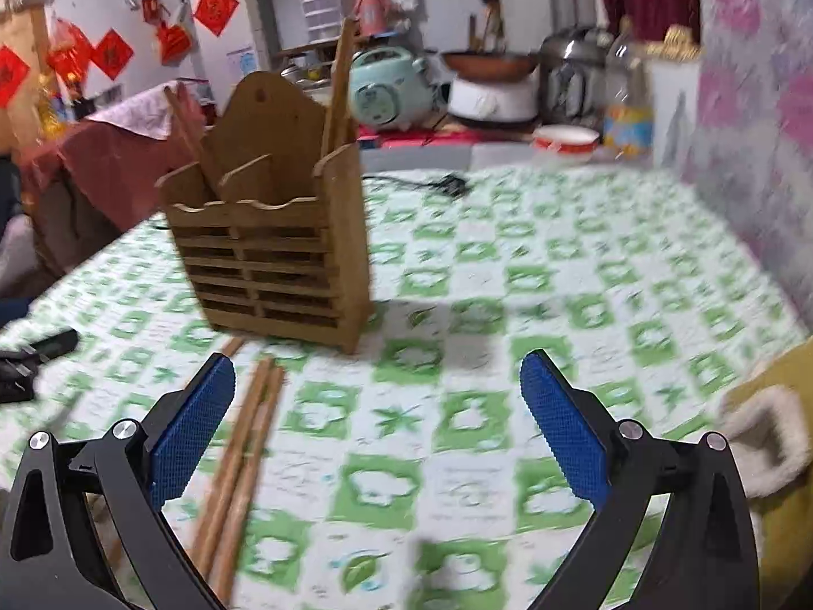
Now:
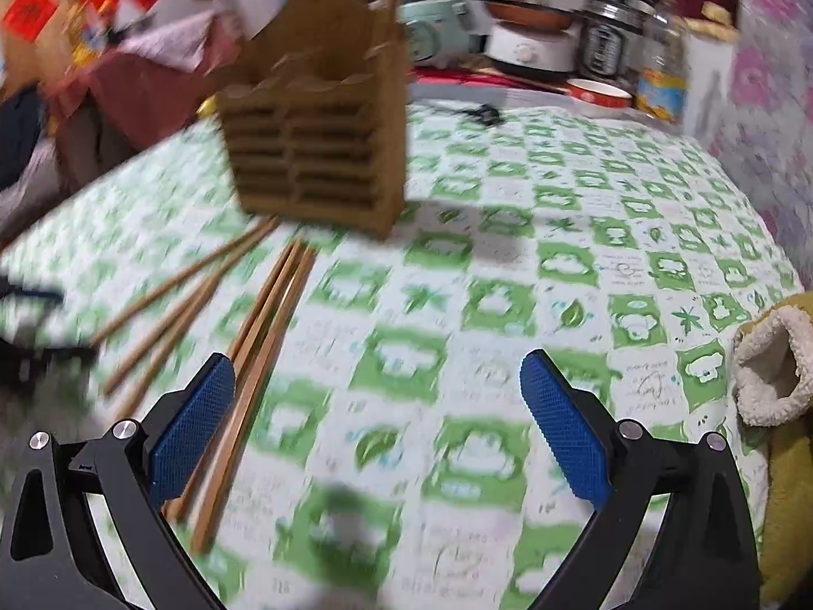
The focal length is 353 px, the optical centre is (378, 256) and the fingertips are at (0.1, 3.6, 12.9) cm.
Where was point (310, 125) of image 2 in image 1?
[264, 247]
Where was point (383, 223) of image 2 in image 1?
[349, 339]
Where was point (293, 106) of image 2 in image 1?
[244, 227]
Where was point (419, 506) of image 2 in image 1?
out of view
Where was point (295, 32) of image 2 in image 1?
[244, 135]
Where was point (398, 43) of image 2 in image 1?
[350, 145]
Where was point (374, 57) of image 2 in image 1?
[322, 174]
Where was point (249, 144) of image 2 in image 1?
[206, 262]
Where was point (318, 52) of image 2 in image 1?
[270, 157]
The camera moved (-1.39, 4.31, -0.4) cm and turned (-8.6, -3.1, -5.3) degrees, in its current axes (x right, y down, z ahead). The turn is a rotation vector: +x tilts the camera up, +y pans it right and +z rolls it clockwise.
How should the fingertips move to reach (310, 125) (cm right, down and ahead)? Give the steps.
In image 1: (264, 247)
Lens distortion: too large to triangulate
Depth by eye: about 22.4 cm
Right of the camera: about -4.5 cm
Down from the camera: about -8.8 cm
Offset = (right, down, depth) - fingertips = (-4.5, -8.8, 22.4) - (0.1, 3.6, 12.9) = (-4.6, -12.4, 9.5) cm
Between the fingers? no
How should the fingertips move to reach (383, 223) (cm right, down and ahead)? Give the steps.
In image 1: (349, 339)
Lens distortion: small
Corrected for the turn = (349, 339) rotated by (8.6, 3.1, 5.3) degrees = (364, 282)
Shift in y = 282 - 223 = 59 px
Pixels from centre = 282 - 256 = 26 px
Depth = (focal length * move down - pixels from centre * move ahead) / shift = (353 * 4.31 - 26 * (-0.4)) / 59 = (1521.43 - (-10.4)) / 59 = 1531.83 / 59 = 26.0 cm
Right of the camera = (x - centre x) * depth / focal length = (383 - 378) * 26.0 / 353 = 0.4 cm
Down from the camera = (y - centre y) * depth / focal length = (223 - 256) * 26.0 / 353 = -2.4 cm
Offset = (right, down, depth) - fingertips = (0.4, -2.4, 26.0) - (0.1, 3.6, 12.9) = (0.3, -6.0, 13.1) cm
Between the fingers? no
